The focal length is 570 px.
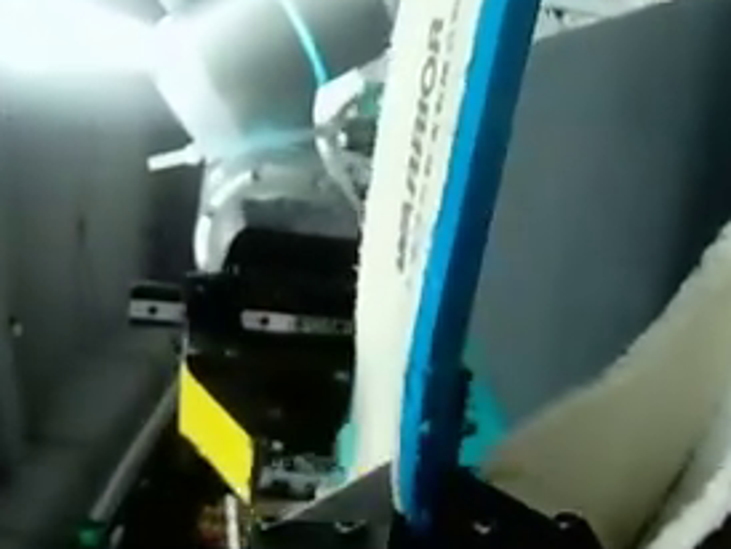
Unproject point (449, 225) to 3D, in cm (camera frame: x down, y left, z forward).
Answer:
(-0.7, -1.2, 8.0)

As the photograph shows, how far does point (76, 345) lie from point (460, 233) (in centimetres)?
446.5

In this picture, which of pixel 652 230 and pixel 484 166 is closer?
pixel 484 166

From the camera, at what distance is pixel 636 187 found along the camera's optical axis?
0.994ft

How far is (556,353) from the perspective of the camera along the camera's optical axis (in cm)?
41.4

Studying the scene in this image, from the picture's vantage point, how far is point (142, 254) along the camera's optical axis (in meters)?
4.882

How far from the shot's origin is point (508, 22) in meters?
0.069

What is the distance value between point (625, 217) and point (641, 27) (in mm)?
122

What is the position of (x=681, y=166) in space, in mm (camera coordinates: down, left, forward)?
(-55, -159, 251)

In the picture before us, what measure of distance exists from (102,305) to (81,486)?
5.246 ft

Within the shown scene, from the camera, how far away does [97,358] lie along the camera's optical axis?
440.3 cm

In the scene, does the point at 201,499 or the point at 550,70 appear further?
the point at 201,499

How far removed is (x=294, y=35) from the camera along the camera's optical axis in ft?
1.045

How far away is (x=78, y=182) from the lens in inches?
142.16

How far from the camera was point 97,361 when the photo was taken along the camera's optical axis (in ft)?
14.438

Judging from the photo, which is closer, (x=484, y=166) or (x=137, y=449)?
(x=484, y=166)

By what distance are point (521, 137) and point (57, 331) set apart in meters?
3.906
